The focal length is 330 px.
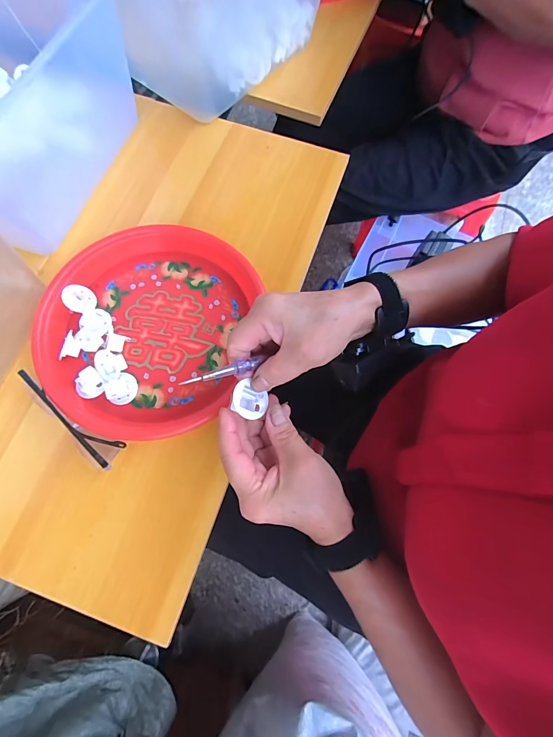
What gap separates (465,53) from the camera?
56.5 cm

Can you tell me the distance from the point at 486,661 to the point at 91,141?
0.662 meters

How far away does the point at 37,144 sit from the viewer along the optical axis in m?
0.439

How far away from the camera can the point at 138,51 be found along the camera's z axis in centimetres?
45.0

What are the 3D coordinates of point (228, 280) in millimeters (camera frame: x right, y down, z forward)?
(-56, -103, 391)

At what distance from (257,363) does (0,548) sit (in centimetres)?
29.7

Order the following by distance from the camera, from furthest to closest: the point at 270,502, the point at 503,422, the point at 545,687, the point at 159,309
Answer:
the point at 159,309
the point at 270,502
the point at 503,422
the point at 545,687

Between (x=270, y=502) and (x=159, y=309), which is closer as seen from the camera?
(x=270, y=502)

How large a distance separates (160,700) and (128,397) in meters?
0.412

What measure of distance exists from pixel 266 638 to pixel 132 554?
1.862 ft

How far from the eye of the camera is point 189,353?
0.365m

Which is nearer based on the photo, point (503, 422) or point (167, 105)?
point (503, 422)

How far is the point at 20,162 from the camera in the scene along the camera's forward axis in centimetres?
43.8

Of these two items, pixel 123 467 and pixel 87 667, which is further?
pixel 87 667

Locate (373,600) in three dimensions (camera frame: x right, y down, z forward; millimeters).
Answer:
(72, 172, 247)

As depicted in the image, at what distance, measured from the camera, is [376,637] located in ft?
0.835

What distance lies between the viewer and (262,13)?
45.0cm

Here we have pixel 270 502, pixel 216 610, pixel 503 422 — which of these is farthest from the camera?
pixel 216 610

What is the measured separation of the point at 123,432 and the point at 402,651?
11.42 inches

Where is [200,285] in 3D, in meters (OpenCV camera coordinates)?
(-0.089, -0.097, 0.392)

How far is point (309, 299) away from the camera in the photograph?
251 millimetres

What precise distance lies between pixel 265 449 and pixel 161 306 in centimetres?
21.0

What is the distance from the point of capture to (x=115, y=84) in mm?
465
